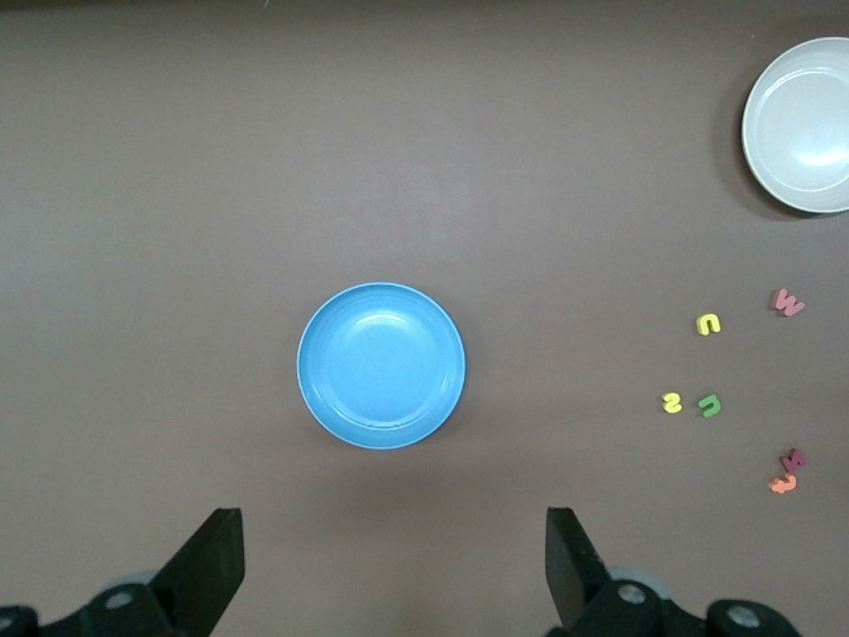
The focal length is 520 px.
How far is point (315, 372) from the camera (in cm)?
61.5
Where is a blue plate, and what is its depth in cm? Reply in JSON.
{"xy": [381, 358], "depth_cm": 62.2}
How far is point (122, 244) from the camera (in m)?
0.617
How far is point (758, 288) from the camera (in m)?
0.622
